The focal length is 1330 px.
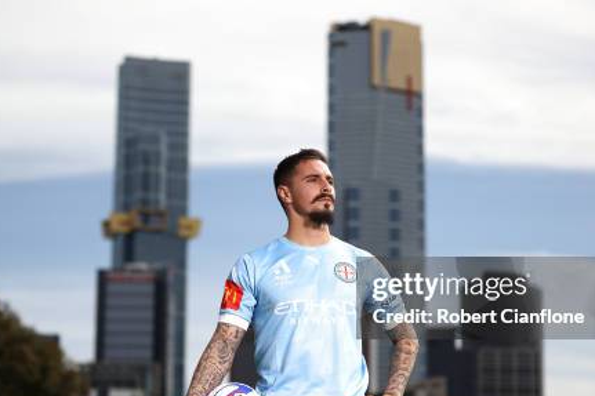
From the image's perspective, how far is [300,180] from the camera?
27.6 feet

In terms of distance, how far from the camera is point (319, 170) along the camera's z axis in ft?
27.6

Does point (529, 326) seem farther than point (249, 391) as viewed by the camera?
Yes

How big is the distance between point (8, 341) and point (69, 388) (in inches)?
114

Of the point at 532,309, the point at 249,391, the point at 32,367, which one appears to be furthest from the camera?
the point at 32,367

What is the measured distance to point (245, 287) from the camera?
8447mm

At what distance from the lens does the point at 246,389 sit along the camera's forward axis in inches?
321

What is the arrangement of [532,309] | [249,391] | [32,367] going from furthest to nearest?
[32,367], [532,309], [249,391]

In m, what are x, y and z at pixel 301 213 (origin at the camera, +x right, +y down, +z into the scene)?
(0.03, 0.10, 8.50)

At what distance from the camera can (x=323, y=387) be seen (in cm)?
826

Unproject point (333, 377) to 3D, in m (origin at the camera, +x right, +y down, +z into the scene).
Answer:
(0.22, 1.12, 8.28)

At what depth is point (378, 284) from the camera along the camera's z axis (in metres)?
8.68

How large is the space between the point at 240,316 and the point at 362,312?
819 mm

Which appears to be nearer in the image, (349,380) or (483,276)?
(349,380)

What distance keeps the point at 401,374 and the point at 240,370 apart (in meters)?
2.22

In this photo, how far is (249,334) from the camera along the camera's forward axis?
37.4ft

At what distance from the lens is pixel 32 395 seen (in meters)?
48.8

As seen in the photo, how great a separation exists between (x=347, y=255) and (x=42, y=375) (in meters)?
41.8

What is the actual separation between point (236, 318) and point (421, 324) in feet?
7.11

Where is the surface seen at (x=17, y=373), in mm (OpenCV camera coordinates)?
(-10149, 6350, 48031)

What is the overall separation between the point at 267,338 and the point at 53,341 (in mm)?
43879

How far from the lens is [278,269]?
8458mm

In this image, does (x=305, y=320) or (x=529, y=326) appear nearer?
(x=305, y=320)
